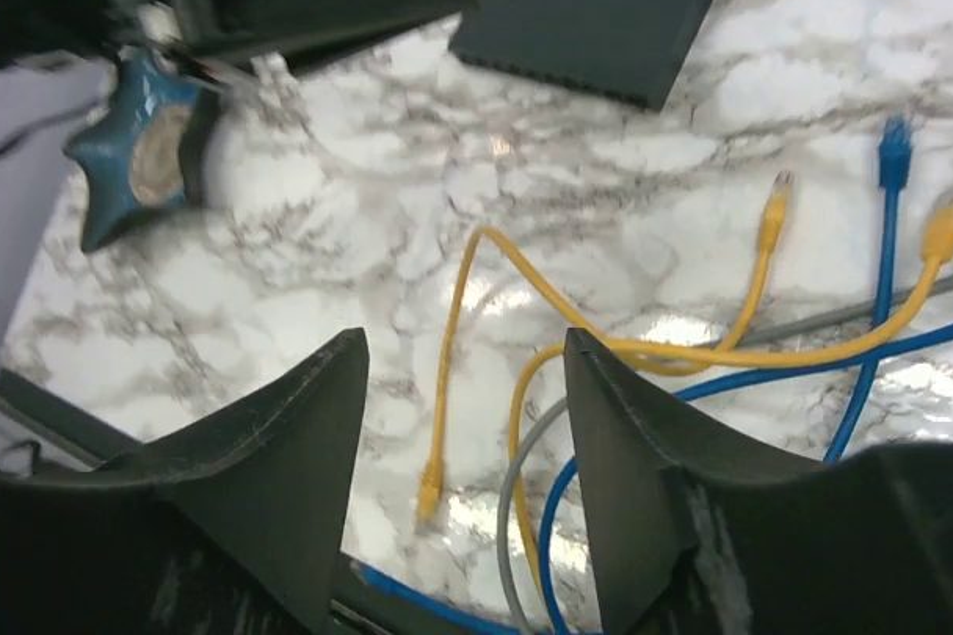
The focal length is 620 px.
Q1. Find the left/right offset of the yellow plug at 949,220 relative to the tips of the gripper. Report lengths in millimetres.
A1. right by 217 millimeters

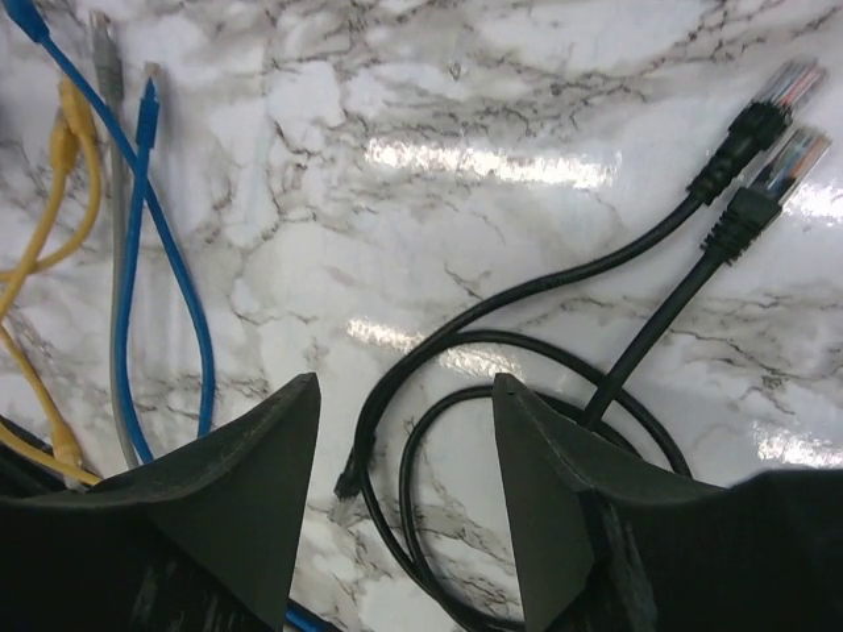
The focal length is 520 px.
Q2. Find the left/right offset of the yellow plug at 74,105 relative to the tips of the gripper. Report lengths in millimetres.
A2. left by 192 millimeters

